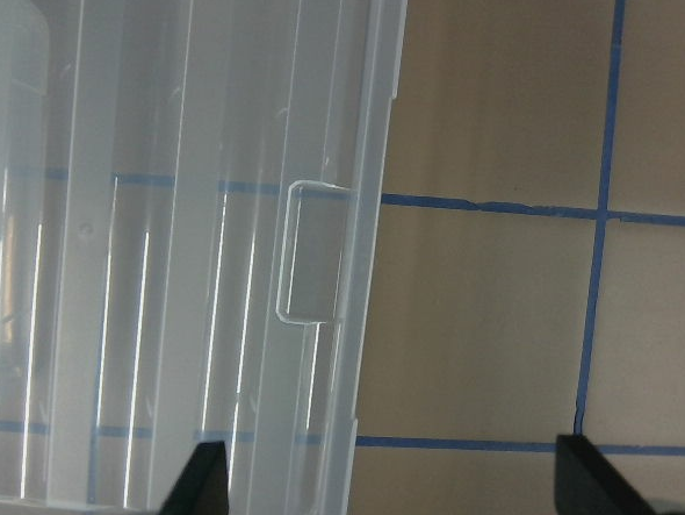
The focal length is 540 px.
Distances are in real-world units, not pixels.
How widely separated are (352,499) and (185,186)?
13.68 inches

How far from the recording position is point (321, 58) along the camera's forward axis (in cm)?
49.9

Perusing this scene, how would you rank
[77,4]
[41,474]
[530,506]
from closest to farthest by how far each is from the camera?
[77,4]
[41,474]
[530,506]

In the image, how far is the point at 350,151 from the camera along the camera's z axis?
509 mm

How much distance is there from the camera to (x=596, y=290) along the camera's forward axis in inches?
21.13

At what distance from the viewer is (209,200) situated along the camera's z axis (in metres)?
0.506

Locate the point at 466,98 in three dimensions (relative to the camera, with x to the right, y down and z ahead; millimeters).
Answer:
(117, -151, 510)

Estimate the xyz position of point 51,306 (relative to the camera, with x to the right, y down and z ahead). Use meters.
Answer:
(-0.271, 0.045, 0.505)

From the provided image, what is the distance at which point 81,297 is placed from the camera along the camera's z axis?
0.507m

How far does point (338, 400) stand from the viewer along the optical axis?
53.2 centimetres

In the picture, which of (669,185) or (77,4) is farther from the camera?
(669,185)

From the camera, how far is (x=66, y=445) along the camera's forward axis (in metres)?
0.519

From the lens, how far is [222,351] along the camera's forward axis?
0.520m

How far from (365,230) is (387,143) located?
8.5 cm

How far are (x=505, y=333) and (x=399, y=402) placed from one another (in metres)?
0.126

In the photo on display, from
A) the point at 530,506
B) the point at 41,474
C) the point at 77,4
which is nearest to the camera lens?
the point at 77,4

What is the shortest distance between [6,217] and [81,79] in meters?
0.143

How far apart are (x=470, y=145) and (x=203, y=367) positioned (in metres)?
0.333

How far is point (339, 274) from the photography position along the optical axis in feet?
1.707

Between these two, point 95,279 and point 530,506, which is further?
point 530,506

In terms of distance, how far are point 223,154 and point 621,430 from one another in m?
0.486

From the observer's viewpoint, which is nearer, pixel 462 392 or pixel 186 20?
pixel 186 20

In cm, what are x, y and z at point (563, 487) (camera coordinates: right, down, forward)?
(5.8, 6.0, 14.0)
